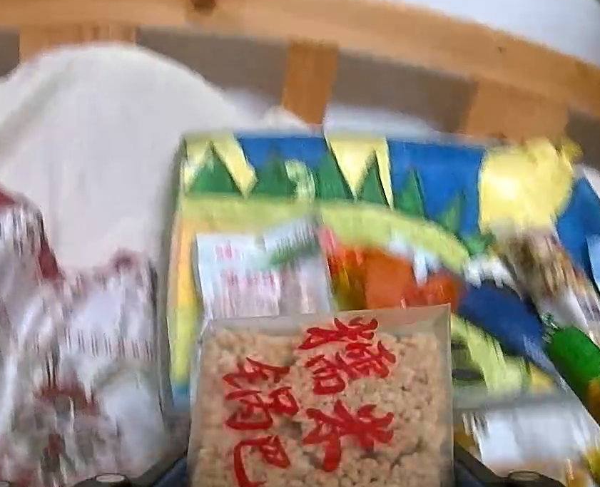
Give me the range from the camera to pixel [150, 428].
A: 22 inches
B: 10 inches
B
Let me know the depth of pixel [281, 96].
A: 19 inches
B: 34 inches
A
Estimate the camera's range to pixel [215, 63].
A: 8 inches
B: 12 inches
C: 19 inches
C
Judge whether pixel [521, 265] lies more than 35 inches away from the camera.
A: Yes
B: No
B
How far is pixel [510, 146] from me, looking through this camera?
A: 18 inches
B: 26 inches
A
